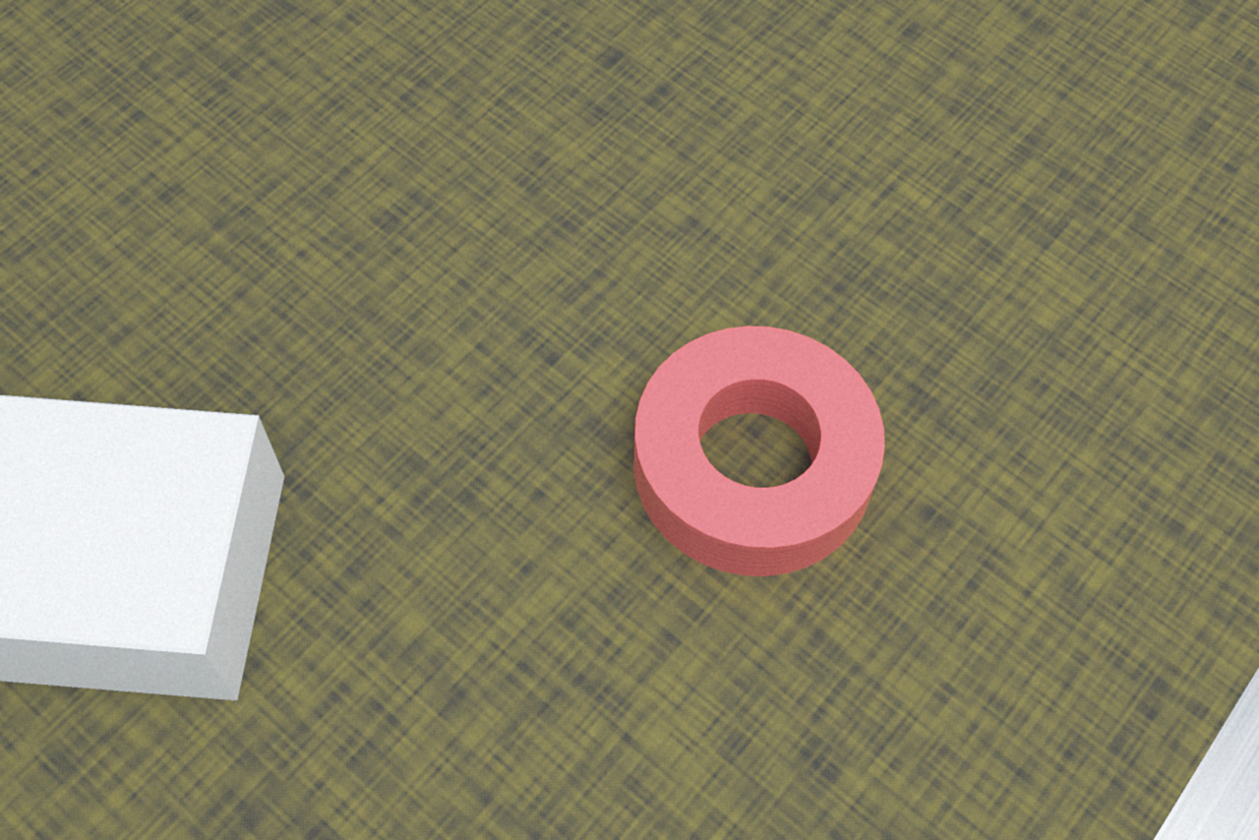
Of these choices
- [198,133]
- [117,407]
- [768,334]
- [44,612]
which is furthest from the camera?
[198,133]

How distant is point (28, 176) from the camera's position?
17.55 inches

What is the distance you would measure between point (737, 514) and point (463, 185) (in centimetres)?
14.0

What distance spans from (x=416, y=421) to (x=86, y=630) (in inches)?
4.16

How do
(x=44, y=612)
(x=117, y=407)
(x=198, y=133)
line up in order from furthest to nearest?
1. (x=198, y=133)
2. (x=117, y=407)
3. (x=44, y=612)

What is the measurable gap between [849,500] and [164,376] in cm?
19.1

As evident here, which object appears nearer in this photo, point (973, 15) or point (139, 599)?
point (139, 599)

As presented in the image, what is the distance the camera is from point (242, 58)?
469 millimetres

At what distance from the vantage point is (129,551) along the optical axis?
0.351 metres

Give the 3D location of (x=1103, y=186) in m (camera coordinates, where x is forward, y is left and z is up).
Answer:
(0.451, -0.143, 0.071)

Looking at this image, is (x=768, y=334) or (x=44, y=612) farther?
(x=768, y=334)

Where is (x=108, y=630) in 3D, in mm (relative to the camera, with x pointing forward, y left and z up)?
(342, 119, -48)

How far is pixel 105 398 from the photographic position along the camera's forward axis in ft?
1.347

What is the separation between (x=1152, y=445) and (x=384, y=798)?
0.225 m

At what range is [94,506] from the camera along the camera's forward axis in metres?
0.356

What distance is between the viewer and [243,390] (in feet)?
1.353

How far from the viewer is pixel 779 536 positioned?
0.374 meters

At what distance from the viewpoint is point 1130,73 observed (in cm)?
47.2

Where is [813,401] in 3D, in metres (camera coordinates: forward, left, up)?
(0.392, -0.048, 0.005)

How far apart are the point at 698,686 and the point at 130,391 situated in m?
0.176

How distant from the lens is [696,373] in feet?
1.298

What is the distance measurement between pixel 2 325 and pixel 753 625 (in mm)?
227
